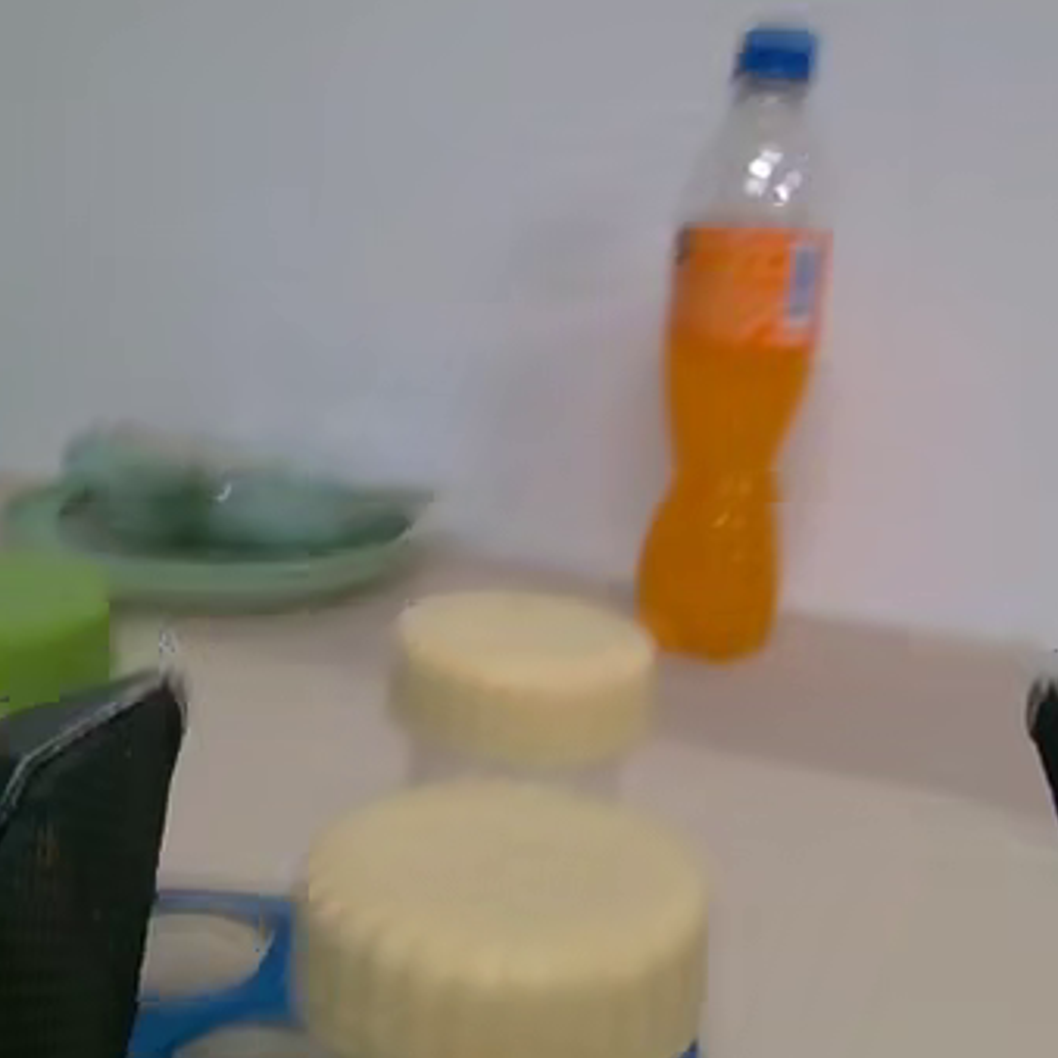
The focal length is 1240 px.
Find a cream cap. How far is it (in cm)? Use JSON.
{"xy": [519, 681], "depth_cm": 14.6}
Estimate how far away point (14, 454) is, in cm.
73.2
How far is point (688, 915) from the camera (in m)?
0.094
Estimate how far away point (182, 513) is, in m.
0.523
